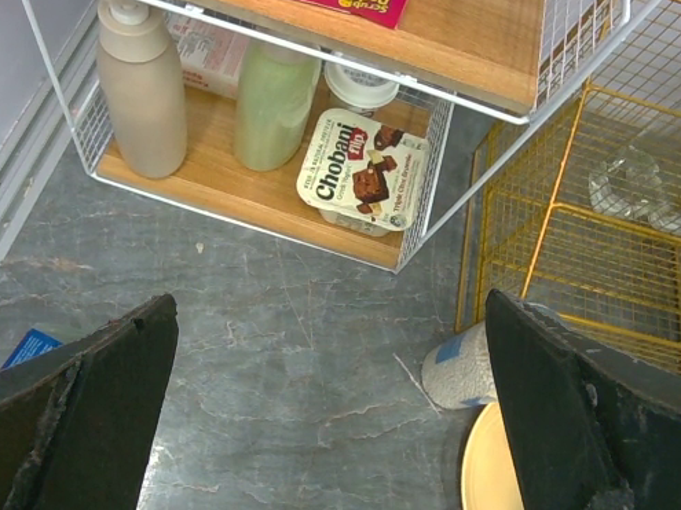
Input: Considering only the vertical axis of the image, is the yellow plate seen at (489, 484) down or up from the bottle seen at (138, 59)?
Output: down
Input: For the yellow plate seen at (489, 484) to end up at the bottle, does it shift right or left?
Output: left
